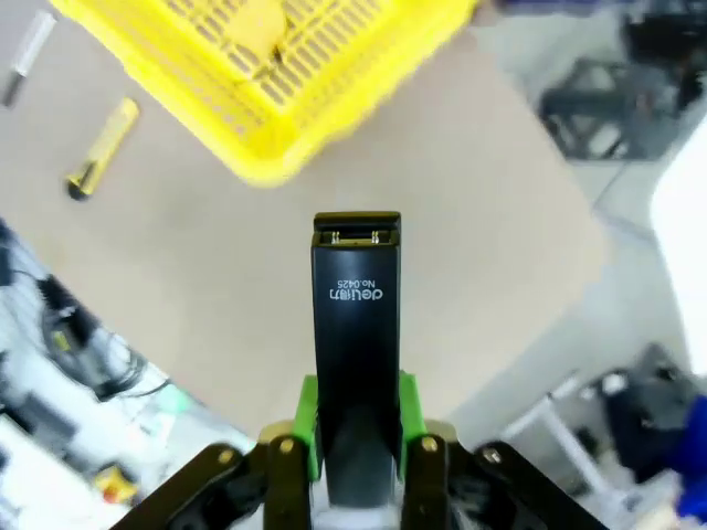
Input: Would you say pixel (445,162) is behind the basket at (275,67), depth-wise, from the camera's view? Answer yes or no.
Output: Yes
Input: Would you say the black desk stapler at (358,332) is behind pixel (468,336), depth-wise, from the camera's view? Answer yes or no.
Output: No
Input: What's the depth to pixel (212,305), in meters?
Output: 0.489 meters
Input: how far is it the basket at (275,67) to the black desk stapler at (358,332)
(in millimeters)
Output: 377 millimeters
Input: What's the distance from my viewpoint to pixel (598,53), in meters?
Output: 1.281 meters
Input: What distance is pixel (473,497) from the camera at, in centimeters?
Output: 9.3 centimeters
